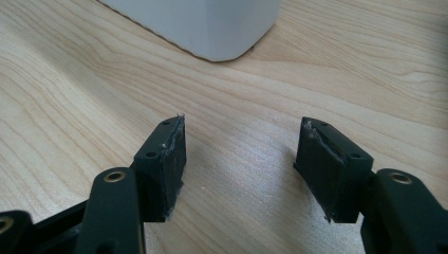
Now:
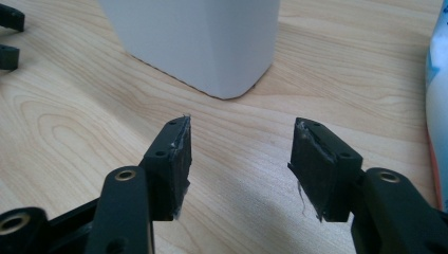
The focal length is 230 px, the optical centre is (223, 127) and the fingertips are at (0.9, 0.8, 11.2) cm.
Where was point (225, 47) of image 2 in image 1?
out of view
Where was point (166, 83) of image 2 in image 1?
[139, 36]
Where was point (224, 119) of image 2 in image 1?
[213, 87]
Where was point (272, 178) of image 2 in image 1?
[273, 167]
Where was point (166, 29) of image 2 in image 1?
out of view
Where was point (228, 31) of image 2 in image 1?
out of view
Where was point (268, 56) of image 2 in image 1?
[271, 15]
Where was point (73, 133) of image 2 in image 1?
[3, 94]
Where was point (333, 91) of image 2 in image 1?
[349, 62]
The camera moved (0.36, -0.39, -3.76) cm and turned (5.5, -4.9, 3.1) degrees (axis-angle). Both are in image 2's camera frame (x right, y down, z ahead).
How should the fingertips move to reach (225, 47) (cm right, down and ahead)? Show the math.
In image 1: out of view, so can't triangulate
Depth by eye ~ 13.5 cm
Right of the camera = (x - centre x) * depth / focal length = (225 - 223) * 13.5 / 230 = 0.1 cm
Down from the camera = (y - centre y) * depth / focal length = (47 - 127) * 13.5 / 230 = -4.7 cm
From the fingertips = (right, down, depth) - fingertips = (0.1, -4.7, 13.5) - (0.9, 0.8, 11.2) = (-0.8, -5.5, 2.3) cm
Would closing now pinch that exact spot? no
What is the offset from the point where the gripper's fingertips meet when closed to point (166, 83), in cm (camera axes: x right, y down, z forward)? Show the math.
In image 1: (139, 36)
Lens distortion: small
Without the rotation = (139, 36) rotated by (-5.5, 4.9, -3.1) degrees = (159, 67)
Shift in y = 67 - 83 = -16 px
Pixels from centre = 67 - 127 = -60 px
Depth = (focal length * move down - pixels from centre * move ahead) / shift = (230 * (-0.39) - (-60) * (-3.76)) / (-16) = (-89.7 - 225.6) / (-16) = -315.3 / (-16) = 19.7 cm
Right of the camera = (x - centre x) * depth / focal length = (166 - 223) * 19.7 / 230 = -4.9 cm
Down from the camera = (y - centre y) * depth / focal length = (83 - 127) * 19.7 / 230 = -3.8 cm
From the fingertips = (right, down, depth) - fingertips = (-4.9, -3.8, 19.7) - (0.9, 0.8, 11.2) = (-5.8, -4.6, 8.5) cm
Would closing now pinch that exact spot? no
